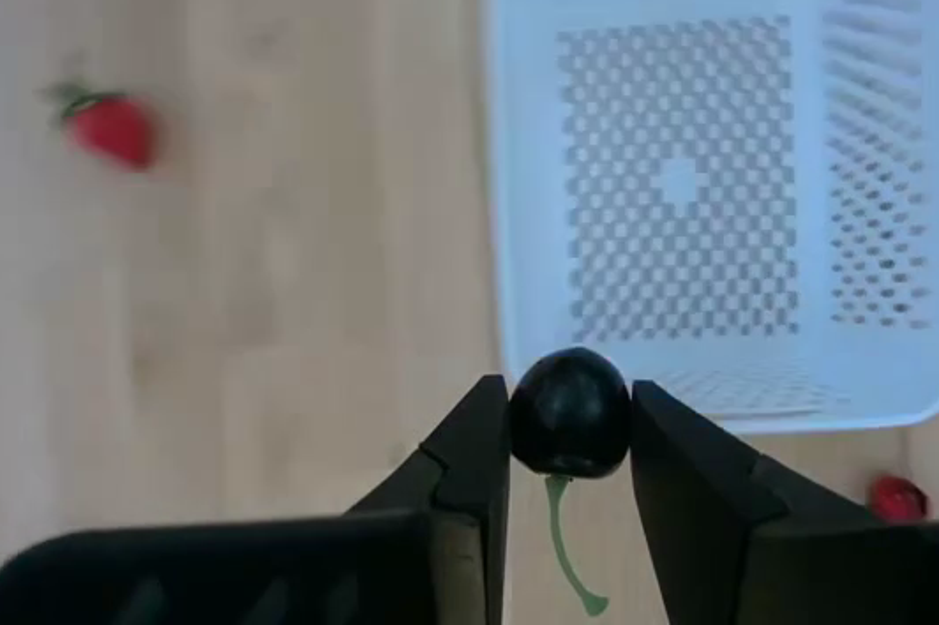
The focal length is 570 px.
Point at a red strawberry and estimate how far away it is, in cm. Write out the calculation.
Position in the image: (108, 122)
Edge pixels: (90, 151), (117, 92)
Size in the image = sqrt((117 - 90)^2 + (151 - 92)^2) = 65 px
Actual size ≈ 3.0 cm
Depth = focal length * actual size / size in the image = 570 * 3.0 / 65 = 26.3 cm
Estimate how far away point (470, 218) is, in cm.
26.7
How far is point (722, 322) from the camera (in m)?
0.26
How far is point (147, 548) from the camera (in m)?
0.04
